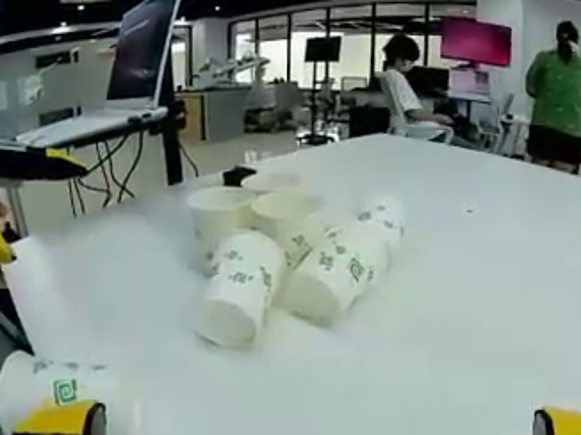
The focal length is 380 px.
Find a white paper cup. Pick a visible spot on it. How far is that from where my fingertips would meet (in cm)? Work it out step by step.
Where the fingertips would meet: at (348, 366), depth ≈ 12.8 cm
White paper cup: at (344, 262), depth ≈ 30.7 cm
Ahead = object depth - fingertip depth = 30.7 - 12.8 = 17.9 cm
Right of the fingertips ≈ 1.1 cm
Down from the fingertips ≈ -1.5 cm
Total distance = sqrt(ahead^2 + right^2 + down^2) = sqrt(17.9^2 + 1.1^2 + (-1.5)^2) = 18.0 cm
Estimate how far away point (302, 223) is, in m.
0.332
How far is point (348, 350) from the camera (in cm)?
26.1
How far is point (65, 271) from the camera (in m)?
0.331
